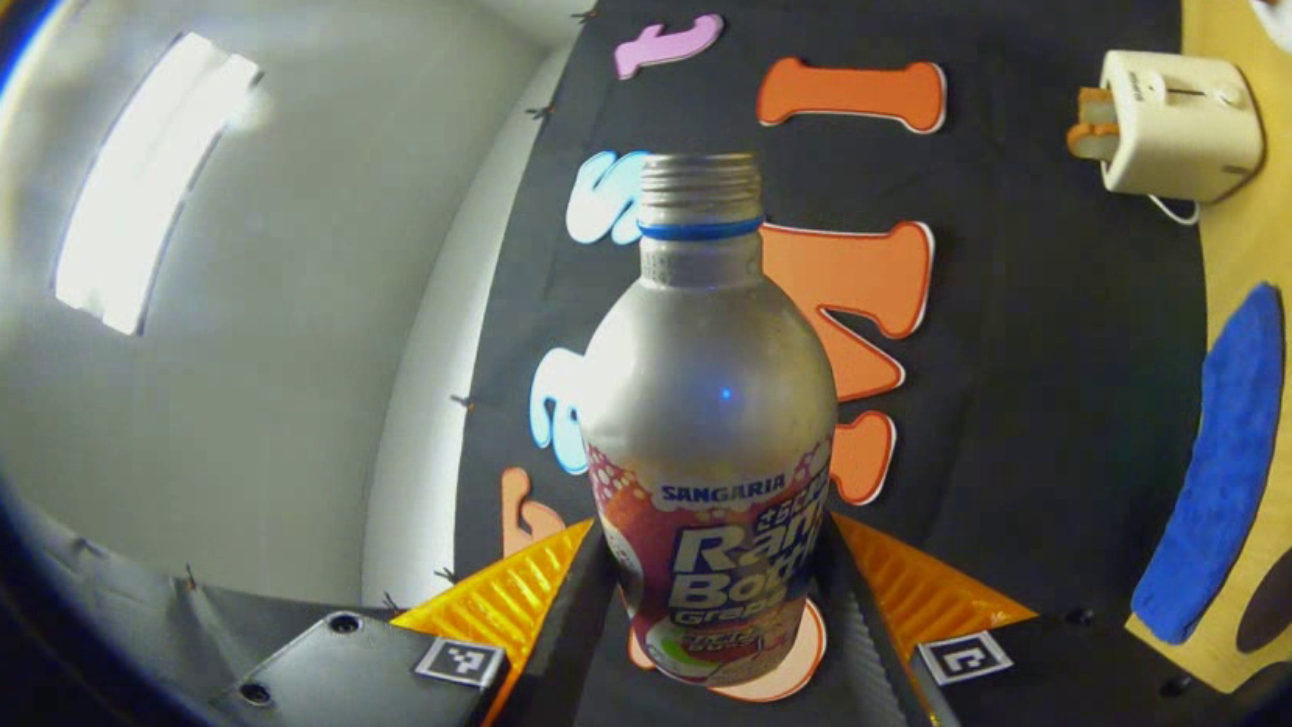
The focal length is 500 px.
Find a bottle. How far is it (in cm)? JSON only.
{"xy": [706, 425], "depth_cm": 8.8}
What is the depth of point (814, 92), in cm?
65.5
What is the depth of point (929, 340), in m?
0.519
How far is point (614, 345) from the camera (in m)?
0.100
